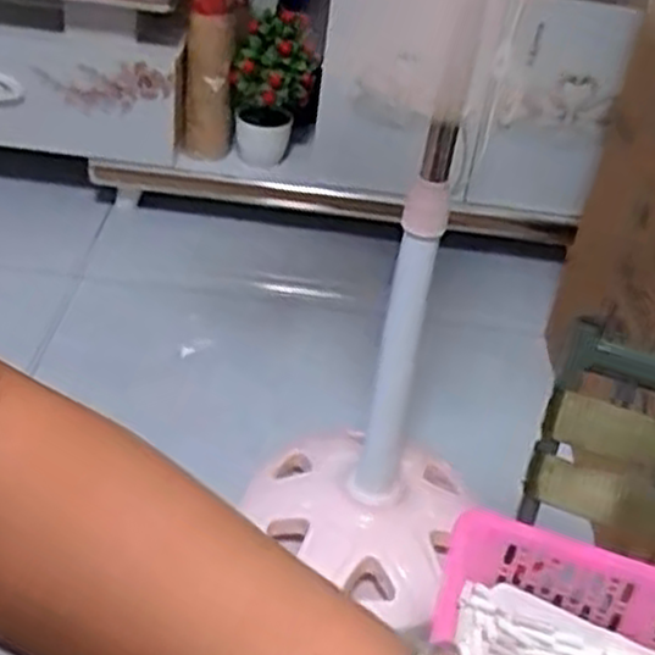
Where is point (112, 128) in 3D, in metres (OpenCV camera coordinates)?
(-0.337, -0.313, 1.451)

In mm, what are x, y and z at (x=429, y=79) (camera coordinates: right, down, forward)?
(151, -365, 1348)

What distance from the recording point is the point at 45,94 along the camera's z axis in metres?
1.436

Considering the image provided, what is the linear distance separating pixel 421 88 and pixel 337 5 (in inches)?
6.84

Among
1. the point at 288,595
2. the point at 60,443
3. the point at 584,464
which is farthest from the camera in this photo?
the point at 584,464

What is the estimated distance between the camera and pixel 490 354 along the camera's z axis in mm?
1433

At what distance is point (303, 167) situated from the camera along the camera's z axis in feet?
5.250

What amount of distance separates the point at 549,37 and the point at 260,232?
0.562m

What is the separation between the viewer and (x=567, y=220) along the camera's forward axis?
1498 millimetres

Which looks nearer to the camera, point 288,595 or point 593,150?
point 288,595

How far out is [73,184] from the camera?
1548 millimetres

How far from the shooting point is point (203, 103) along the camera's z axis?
145.5 centimetres

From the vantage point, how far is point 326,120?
4.933 ft

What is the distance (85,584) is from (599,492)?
449 millimetres

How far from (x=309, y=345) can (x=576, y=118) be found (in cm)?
57.2

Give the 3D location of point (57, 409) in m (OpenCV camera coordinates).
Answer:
(-0.104, 0.031, 0.366)

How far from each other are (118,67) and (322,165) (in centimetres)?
37.6

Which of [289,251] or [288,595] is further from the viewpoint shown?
[289,251]

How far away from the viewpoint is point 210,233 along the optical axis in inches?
61.49

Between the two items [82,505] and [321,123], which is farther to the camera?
[321,123]

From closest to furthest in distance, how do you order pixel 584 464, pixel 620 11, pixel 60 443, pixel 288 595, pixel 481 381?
1. pixel 288 595
2. pixel 60 443
3. pixel 584 464
4. pixel 620 11
5. pixel 481 381

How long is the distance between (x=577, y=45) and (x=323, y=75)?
1.238 feet

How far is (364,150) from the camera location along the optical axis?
1.503 meters
